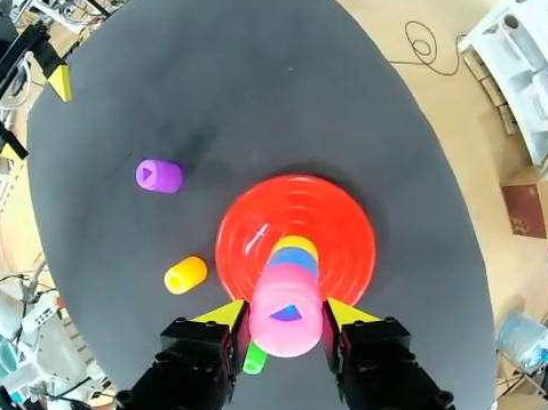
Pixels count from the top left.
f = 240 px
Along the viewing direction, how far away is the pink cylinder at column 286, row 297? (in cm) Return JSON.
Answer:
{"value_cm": 10.2}
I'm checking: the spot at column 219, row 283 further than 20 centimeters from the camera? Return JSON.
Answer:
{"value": true}
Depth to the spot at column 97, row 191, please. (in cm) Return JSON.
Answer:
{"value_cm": 29.7}
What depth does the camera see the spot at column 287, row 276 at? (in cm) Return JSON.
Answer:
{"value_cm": 11.4}
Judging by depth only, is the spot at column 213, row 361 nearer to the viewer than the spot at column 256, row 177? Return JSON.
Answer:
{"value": true}
